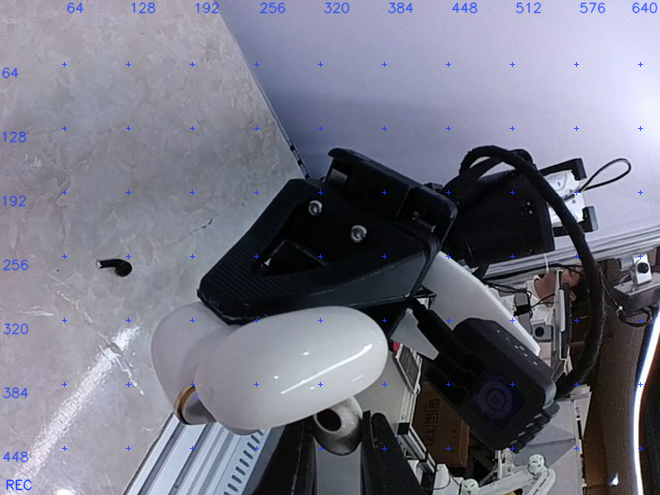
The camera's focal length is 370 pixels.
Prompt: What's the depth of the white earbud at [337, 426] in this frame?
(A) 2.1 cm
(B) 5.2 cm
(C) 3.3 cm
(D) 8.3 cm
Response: (D)

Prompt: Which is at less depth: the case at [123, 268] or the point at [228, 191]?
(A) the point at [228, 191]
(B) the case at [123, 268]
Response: (B)

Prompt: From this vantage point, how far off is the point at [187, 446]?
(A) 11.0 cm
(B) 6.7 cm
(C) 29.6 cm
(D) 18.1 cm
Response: (C)

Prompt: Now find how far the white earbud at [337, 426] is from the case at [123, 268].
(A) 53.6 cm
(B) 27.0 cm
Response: (B)

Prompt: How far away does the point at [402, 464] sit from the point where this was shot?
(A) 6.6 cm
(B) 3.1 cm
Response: (A)

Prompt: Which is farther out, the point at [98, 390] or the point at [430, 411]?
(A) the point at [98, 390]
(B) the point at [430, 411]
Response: (B)

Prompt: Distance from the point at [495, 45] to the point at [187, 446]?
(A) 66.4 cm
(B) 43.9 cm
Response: (A)

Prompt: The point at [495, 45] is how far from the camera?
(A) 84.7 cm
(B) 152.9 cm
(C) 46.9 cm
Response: (C)

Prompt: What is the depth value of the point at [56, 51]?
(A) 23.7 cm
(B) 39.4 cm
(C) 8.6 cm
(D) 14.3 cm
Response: (A)

